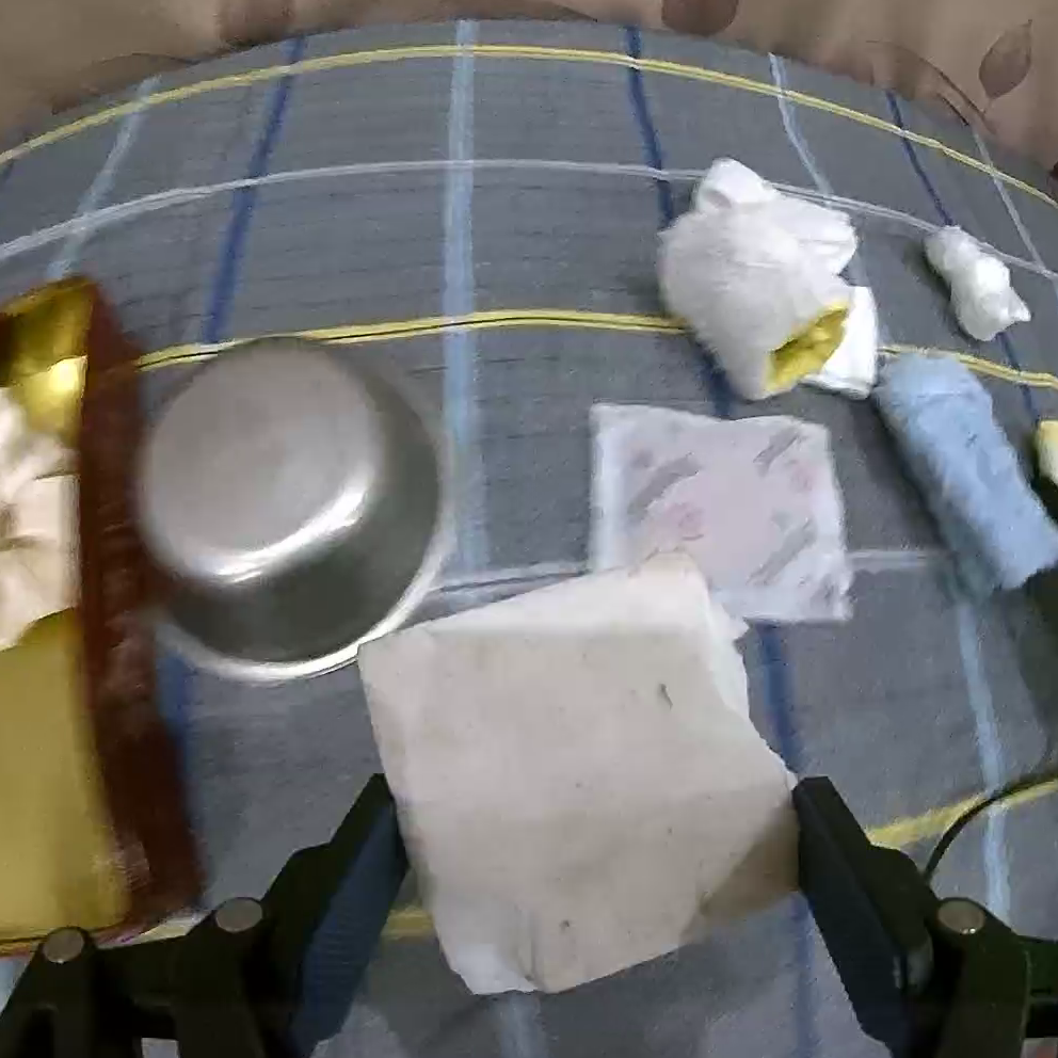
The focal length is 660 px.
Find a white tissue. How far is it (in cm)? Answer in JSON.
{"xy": [986, 304], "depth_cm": 28.2}
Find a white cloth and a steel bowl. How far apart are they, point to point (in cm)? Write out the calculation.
White cloth: pixel (589, 790), depth ≈ 10.7 cm
Steel bowl: pixel (292, 511), depth ≈ 17.4 cm
Difference in the image plane ≈ 10.4 cm
Depth difference = 17.4 - 10.7 = 6.7 cm
Total distance = sqrt(difference in the image plane^2 + depth difference^2) = sqrt(10.4^2 + 6.7^2) = 12.4 cm
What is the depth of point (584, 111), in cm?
29.1
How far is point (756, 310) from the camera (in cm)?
22.0
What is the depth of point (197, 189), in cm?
23.5
